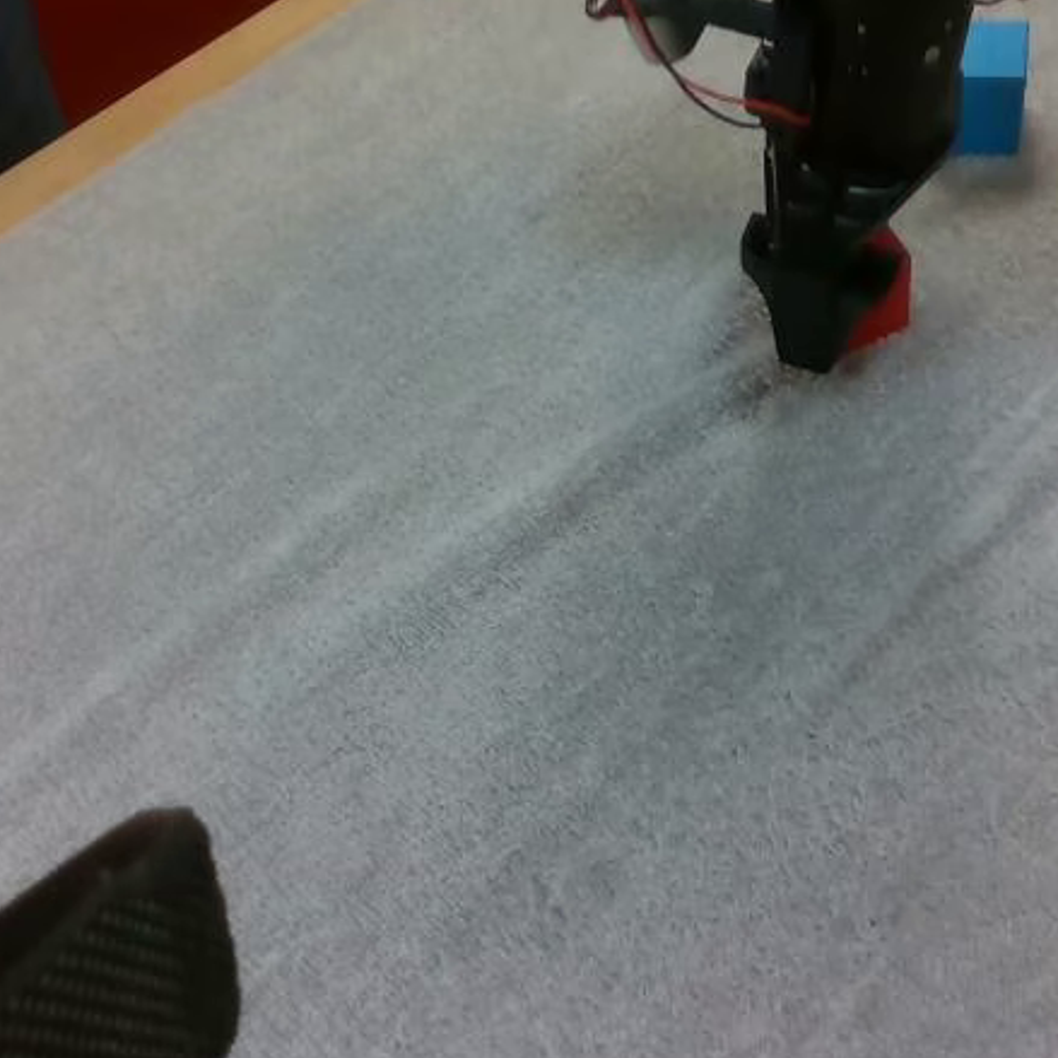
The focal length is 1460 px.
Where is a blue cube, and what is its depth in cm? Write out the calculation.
Location: (994, 85)
Endpoints: (986, 158), (999, 19)
Size in pixels = √((999 − 986)² + (158 − 19)²) = 140 px
Real size ≈ 5.6 cm
Distance = focal length × real size / size in pixels = 1460 × 5.6 / 140 = 58.4 cm
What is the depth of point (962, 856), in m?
0.439
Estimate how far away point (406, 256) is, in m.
0.628
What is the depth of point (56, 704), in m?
0.502
